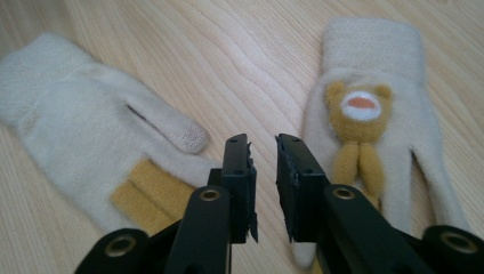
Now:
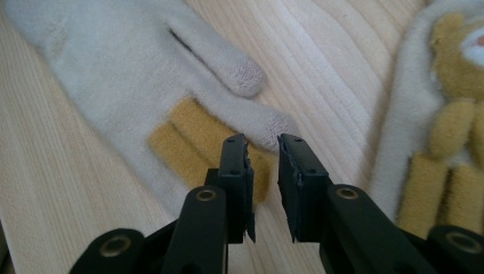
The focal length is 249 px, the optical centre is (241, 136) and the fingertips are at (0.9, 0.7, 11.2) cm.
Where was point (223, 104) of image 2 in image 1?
[173, 161]
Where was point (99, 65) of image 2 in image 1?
[67, 138]
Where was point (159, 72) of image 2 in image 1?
[119, 140]
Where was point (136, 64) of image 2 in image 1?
[99, 136]
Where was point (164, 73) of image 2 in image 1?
[123, 141]
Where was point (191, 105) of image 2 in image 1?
[147, 165]
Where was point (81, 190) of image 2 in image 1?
[47, 250]
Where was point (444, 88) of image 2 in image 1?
[337, 135]
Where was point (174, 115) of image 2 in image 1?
[132, 174]
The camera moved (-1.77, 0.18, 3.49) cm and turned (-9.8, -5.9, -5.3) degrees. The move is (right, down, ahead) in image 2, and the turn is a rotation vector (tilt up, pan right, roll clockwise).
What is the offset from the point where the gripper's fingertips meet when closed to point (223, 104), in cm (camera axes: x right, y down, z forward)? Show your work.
Same point in image 1: (173, 161)
Lens distortion: small
Without the rotation = (173, 161) rotated by (9.8, 5.9, 5.3) degrees = (200, 113)
Shift in x = 200 - 223 = -23 px
Pixels from centre = 200 - 241 = -41 px
Depth = (focal length · move right - pixels from centre · move ahead) / shift = (249 · (-1.77) - (-41) · 3.49) / (-23) = (-440.73 - (-143.09)) / (-23) = -297.64 / (-23) = 12.9 cm
Right of the camera = (x - centre x) · depth / focal length = (223 - 241) · 12.9 / 249 = -0.9 cm
Down from the camera = (y - centre y) · depth / focal length = (104 - 136) · 12.9 / 249 = -1.7 cm
From the fingertips = (right, down, depth) - fingertips = (-0.9, -1.7, 12.9) - (0.9, 0.7, 11.2) = (-1.8, -2.4, 1.7) cm
Between the fingers? no
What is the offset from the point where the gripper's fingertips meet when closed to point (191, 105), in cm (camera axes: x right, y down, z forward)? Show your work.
Same point in image 1: (147, 165)
Lens distortion: small
Without the rotation = (147, 165) rotated by (9.8, 5.9, 5.3) degrees = (175, 115)
Shift in x = 175 - 191 = -16 px
Pixels from centre = 175 - 241 = -66 px
Depth = (focal length · move right - pixels from centre · move ahead) / shift = (249 · (-1.77) - (-66) · 3.49) / (-16) = (-440.73 - (-230.34)) / (-16) = -210.39 / (-16) = 13.1 cm
Right of the camera = (x - centre x) · depth / focal length = (191 - 241) · 13.1 / 249 = -2.6 cm
Down from the camera = (y - centre y) · depth / focal length = (105 - 136) · 13.1 / 249 = -1.6 cm
From the fingertips = (right, down, depth) - fingertips = (-2.6, -1.6, 13.1) - (0.9, 0.7, 11.2) = (-3.5, -2.3, 1.9) cm
Between the fingers? no
